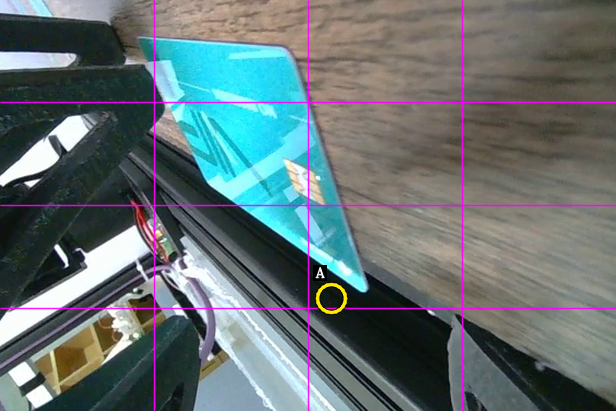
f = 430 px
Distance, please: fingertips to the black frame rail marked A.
I'd put it at 4.0 centimeters.
